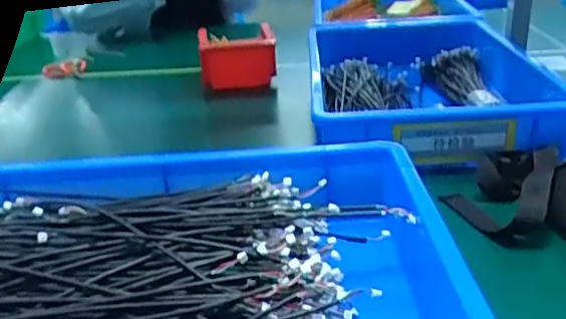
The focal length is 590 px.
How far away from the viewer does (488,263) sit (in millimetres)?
509

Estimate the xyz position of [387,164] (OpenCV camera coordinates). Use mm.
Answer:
(97, 4, 547)

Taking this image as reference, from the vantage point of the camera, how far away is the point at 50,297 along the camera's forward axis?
0.391 metres

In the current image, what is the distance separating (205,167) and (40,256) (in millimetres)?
169

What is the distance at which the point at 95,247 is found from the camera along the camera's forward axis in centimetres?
43.4

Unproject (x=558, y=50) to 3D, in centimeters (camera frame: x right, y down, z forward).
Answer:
(51.5, -20.4, 110.2)

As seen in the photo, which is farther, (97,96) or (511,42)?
(97,96)

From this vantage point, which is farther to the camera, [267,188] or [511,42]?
[511,42]

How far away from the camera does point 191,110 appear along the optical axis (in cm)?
106.3

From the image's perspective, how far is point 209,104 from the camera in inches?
40.96

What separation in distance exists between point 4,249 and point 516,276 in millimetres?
403

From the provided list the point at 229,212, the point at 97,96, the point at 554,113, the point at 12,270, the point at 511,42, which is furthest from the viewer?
the point at 97,96

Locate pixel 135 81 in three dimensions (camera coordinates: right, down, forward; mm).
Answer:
(-277, -147, 1110)

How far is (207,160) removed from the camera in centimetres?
54.5

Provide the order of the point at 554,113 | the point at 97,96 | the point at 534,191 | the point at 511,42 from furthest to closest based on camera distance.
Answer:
the point at 97,96, the point at 511,42, the point at 554,113, the point at 534,191

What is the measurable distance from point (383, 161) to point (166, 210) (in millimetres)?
205

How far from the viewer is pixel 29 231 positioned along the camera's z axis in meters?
0.458

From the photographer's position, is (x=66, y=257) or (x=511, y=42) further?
(x=511, y=42)

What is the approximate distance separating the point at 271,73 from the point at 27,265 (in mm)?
712

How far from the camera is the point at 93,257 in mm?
426

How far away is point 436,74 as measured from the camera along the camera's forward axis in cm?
100.3

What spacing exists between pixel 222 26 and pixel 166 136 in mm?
767

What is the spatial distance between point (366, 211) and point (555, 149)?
0.846 ft
